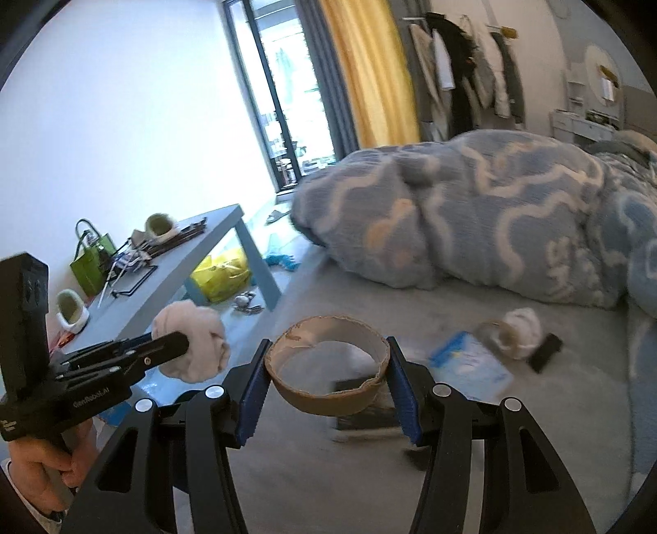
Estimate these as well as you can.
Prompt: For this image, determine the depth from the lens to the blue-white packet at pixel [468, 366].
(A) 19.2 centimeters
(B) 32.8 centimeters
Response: A

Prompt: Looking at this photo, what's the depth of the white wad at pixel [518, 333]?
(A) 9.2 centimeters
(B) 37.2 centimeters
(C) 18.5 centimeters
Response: C

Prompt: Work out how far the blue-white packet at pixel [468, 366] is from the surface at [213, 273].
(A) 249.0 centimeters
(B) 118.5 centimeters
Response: B

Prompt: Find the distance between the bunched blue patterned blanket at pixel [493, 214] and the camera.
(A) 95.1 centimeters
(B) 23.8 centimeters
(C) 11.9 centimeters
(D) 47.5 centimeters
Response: B

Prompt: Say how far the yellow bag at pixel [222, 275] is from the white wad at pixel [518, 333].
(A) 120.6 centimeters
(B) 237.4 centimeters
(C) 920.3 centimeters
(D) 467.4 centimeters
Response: A

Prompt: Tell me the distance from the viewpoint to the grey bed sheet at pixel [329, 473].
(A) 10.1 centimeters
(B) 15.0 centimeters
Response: B

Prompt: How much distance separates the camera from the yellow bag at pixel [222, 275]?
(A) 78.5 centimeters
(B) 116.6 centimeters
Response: B

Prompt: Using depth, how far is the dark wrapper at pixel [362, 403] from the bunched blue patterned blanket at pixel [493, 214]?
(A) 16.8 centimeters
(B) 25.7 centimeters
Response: B

